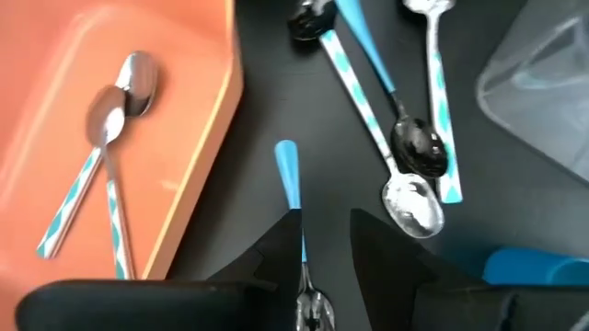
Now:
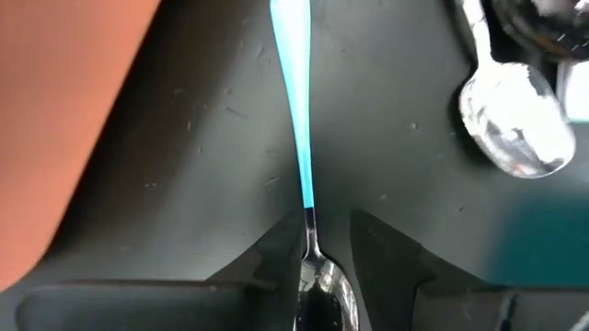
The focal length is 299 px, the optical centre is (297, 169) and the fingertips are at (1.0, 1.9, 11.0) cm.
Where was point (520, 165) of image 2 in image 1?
[413, 231]
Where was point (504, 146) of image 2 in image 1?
[404, 221]
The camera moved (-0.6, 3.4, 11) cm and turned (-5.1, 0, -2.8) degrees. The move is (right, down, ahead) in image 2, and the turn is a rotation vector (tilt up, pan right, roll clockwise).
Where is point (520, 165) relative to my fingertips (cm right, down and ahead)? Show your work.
Same point in image 1: (413, 231)
Lens distortion: small
Corrected for the turn = (413, 231) rotated by (5.1, 0, 2.8) degrees = (409, 209)
Parallax in x = 409 - 520 = -111 px
Pixels from centre = 409 - 297 = 112 px
Depth = (focal length * move right - pixels from centre * move ahead) / parallax = (299 * (-0.6) - 112 * 11) / (-111) = (-179.4 - 1232) / (-111) = -1411.4 / (-111) = 12.7 cm
Right of the camera = (x - centre x) * depth / focal length = (520 - 297) * 12.7 / 299 = 9.5 cm
Down from the camera = (y - centre y) * depth / focal length = (165 - 169) * 12.7 / 299 = -0.2 cm
From the fingertips = (right, down, depth) - fingertips = (9.5, -0.2, 12.7) - (1.0, 1.9, 11.0) = (8.5, -2.1, 1.7) cm
Between the fingers? no
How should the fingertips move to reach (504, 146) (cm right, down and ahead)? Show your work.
Same point in image 1: (404, 221)
Lens distortion: small
Corrected for the turn = (404, 221) rotated by (5.1, 0, 2.8) degrees = (401, 199)
Parallax in x = 401 - 504 = -103 px
Pixels from centre = 401 - 297 = 104 px
Depth = (focal length * move right - pixels from centre * move ahead) / parallax = (299 * (-0.6) - 104 * 11) / (-103) = (-179.4 - 1144) / (-103) = -1323.4 / (-103) = 12.8 cm
Right of the camera = (x - centre x) * depth / focal length = (504 - 297) * 12.8 / 299 = 8.9 cm
Down from the camera = (y - centre y) * depth / focal length = (146 - 169) * 12.8 / 299 = -1.0 cm
From the fingertips = (right, down, depth) - fingertips = (8.9, -1.0, 12.8) - (1.0, 1.9, 11.0) = (7.9, -2.9, 1.8) cm
Between the fingers? no
